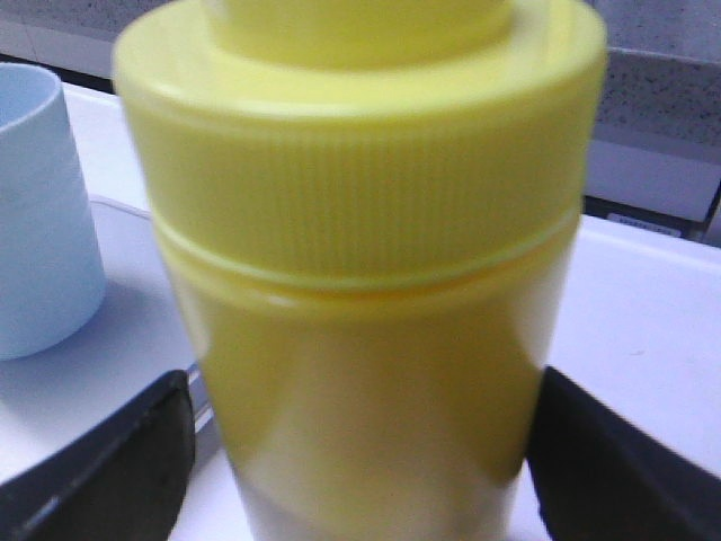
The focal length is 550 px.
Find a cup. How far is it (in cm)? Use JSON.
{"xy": [51, 265], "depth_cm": 18.2}
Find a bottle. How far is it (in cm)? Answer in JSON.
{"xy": [364, 166], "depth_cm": 5.8}
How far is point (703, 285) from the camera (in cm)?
27.7
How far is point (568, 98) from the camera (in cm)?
7.8
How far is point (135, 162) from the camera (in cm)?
39.8
